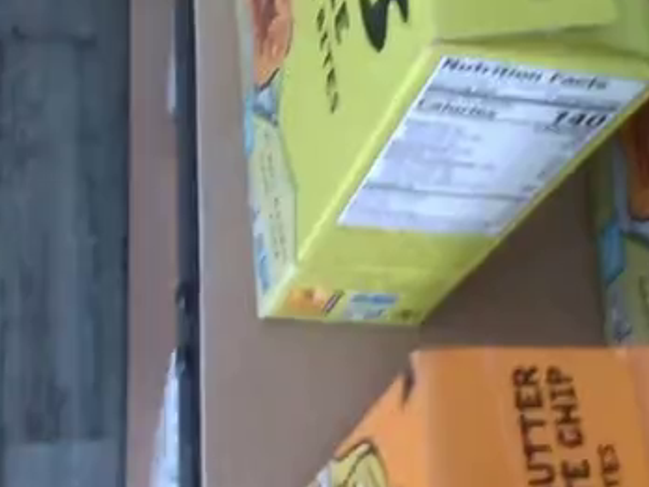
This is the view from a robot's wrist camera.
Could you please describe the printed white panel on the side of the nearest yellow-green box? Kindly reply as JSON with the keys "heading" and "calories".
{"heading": "Nutrition Facts", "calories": 140}
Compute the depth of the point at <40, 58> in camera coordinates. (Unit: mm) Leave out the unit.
1162
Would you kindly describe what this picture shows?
The picture shows a close, slightly blurry view of yellow-green and orange food boxes on a brownish surface, with a grey wood-look floor visible at the left.
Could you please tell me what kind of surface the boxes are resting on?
They are resting on a plain, flat brownish surface.
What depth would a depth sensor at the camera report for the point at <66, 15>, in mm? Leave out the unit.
1189
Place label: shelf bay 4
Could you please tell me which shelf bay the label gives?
Shelf bay 4
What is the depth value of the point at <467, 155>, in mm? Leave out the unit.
232
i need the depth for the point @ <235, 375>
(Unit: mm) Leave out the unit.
316
